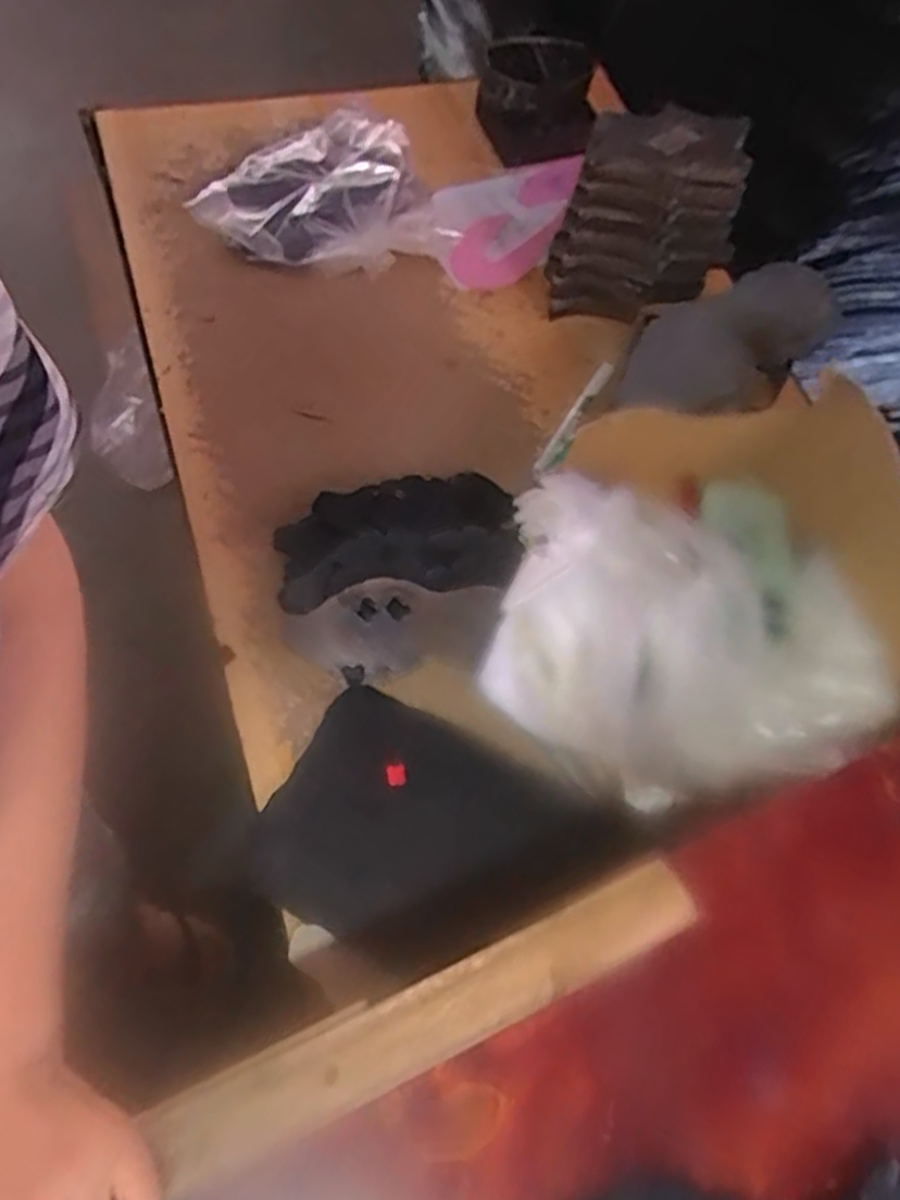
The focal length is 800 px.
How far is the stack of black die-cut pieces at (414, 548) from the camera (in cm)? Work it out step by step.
Edge pixels: (274, 545), (514, 512)
True span ≈ 19.5 cm
Span in pixels = √((514 - 274)² + (545 - 512)²) = 242 px
Distance = focal length · true span / span in pixels = 800 · 19.5 / 242 = 64.5 cm
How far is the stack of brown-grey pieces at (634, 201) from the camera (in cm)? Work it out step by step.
Edge pixels: (629, 112), (629, 322)
True span ≈ 20.0 cm
Span in pixels = 322 - 112 = 210 px
Distance = focal length · true span / span in pixels = 800 · 20.0 / 210 = 76.2 cm
